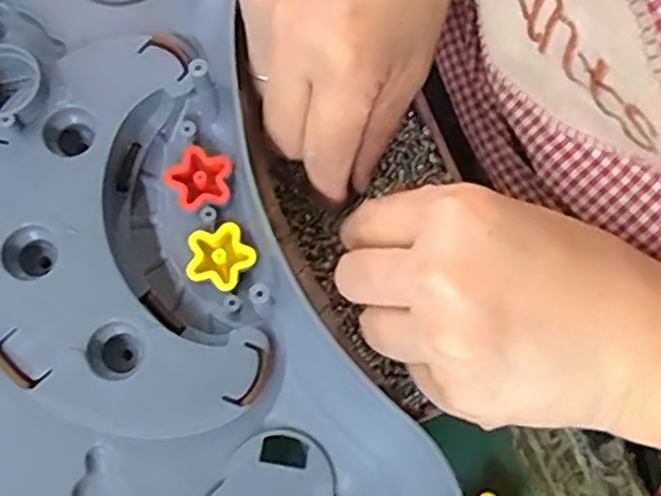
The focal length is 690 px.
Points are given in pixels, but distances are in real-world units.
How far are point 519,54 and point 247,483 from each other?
0.575 ft

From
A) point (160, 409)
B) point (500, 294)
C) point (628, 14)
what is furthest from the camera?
point (160, 409)

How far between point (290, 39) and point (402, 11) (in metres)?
0.040

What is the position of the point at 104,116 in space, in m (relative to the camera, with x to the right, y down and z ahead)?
(-0.090, -0.052, 0.274)

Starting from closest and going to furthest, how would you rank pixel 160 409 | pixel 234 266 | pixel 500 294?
pixel 500 294 < pixel 160 409 < pixel 234 266

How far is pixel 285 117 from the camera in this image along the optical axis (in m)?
0.253

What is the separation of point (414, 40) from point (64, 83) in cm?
14.1

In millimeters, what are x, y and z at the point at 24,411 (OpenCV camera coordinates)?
(-109, 58, 247)

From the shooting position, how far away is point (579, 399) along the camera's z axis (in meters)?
0.207

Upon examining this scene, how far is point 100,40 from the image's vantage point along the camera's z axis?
28.6 cm

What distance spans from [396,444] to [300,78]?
5.20 inches

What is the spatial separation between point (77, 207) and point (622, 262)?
0.637 feet

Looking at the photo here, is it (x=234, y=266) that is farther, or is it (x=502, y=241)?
(x=234, y=266)

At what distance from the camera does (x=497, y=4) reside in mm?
239

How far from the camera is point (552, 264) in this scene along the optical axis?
0.656 ft

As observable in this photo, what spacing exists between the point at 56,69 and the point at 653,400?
248 millimetres

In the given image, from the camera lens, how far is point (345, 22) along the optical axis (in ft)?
0.737

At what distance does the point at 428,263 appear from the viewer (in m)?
0.203

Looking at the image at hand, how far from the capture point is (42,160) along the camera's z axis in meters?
0.270

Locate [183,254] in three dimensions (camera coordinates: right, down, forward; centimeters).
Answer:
(-5.9, 0.3, 28.1)

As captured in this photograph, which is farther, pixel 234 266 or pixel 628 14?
pixel 234 266

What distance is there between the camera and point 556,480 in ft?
0.958

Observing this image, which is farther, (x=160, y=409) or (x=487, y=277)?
(x=160, y=409)
